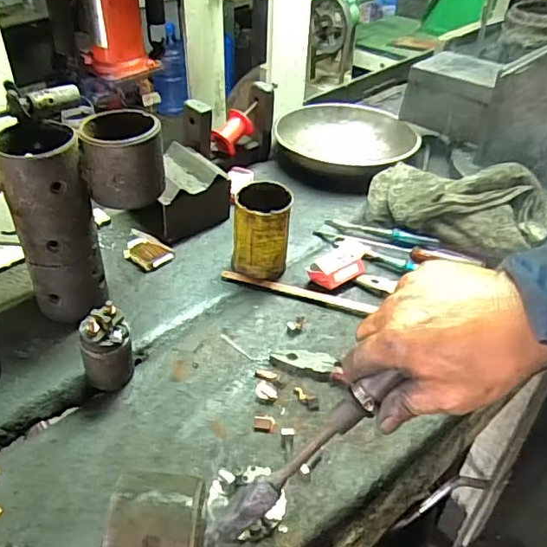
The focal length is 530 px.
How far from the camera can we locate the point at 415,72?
93.0 centimetres

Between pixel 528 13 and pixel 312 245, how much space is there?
790 mm

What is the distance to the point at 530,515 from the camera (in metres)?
1.35

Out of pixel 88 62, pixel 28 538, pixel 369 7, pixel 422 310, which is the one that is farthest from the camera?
pixel 369 7

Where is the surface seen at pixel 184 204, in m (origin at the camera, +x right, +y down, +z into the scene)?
(-0.131, -0.100, 0.764)

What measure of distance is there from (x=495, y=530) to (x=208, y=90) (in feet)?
4.27

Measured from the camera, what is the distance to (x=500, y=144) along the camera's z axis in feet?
2.78

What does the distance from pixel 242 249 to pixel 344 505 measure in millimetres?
329

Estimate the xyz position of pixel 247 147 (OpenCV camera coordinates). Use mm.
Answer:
(-49, -223, 939)

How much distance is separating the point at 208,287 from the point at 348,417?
1.135 ft

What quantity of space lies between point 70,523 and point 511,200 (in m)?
0.66

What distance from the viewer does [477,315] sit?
1.122ft

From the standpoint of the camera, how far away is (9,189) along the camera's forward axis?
0.52 m

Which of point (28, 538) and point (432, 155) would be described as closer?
point (28, 538)

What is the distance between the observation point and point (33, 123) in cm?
54.8

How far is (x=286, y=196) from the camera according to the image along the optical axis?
2.252 ft

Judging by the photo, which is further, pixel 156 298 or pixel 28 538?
pixel 156 298

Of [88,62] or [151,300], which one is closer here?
[151,300]

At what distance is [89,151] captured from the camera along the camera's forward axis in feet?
1.76

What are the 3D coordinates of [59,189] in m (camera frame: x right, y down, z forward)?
(-0.224, -0.088, 0.531)

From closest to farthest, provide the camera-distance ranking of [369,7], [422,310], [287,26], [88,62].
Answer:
[422,310] < [88,62] < [287,26] < [369,7]

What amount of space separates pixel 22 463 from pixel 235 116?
2.060 ft

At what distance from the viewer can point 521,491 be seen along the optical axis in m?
1.38
